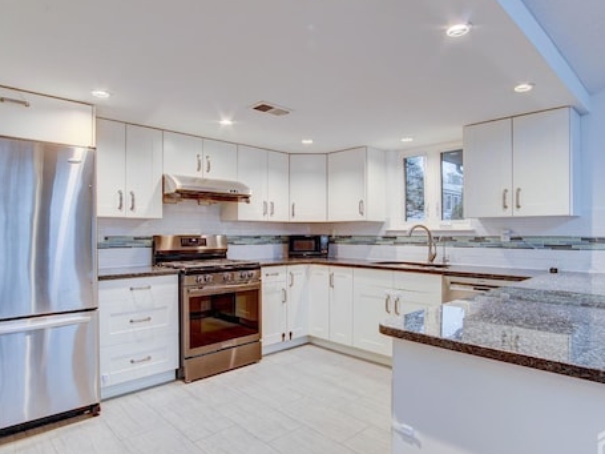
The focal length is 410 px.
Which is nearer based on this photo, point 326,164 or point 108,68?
point 108,68

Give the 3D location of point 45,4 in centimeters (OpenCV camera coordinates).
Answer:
(-100, -87, 163)

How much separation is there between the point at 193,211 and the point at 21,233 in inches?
65.6

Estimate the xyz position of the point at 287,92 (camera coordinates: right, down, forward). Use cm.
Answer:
(-9, -85, 261)

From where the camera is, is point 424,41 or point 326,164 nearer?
point 424,41

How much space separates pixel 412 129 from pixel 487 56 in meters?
1.46

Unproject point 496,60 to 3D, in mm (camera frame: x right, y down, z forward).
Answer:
(987, -842, 2058)

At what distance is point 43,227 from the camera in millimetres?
2496

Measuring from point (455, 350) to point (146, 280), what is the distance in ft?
8.37

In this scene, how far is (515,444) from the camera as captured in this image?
1034mm

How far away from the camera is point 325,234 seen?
490 cm

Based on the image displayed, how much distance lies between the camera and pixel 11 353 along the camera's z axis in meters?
2.39

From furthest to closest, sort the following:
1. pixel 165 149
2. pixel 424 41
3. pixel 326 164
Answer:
pixel 326 164
pixel 165 149
pixel 424 41

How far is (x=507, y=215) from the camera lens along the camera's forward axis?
122 inches

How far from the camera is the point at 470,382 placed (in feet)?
3.67

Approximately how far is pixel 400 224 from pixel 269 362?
1.93 metres

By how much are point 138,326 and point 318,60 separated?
2.26 meters

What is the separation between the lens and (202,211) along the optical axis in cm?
404

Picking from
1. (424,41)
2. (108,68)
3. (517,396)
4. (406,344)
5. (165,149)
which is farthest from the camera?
(165,149)

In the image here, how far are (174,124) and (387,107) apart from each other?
5.62 feet

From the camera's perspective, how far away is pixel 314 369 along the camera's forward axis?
3.54 meters

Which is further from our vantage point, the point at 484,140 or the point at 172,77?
the point at 484,140

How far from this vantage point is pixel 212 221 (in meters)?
4.12
